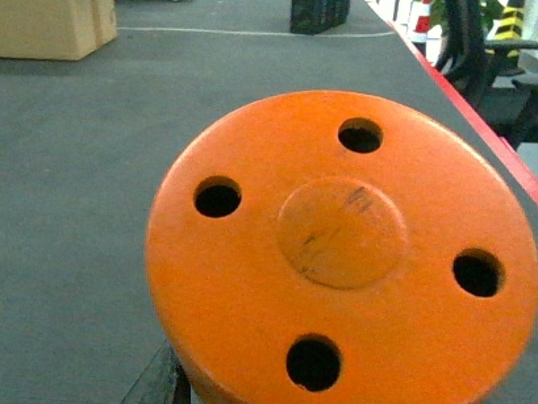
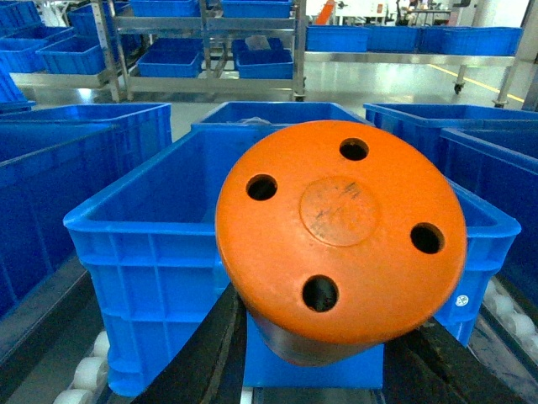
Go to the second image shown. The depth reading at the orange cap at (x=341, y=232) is 2.4 inches.
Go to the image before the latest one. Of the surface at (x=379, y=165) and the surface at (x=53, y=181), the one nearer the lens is the surface at (x=379, y=165).
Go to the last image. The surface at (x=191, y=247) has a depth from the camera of 9.0 inches.
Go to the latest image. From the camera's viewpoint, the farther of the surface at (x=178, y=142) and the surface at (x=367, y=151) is the surface at (x=178, y=142).
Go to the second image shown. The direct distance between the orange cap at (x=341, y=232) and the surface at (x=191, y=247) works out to 7.1 inches.
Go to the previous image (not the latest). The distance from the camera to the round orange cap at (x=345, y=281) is 2.5 inches.
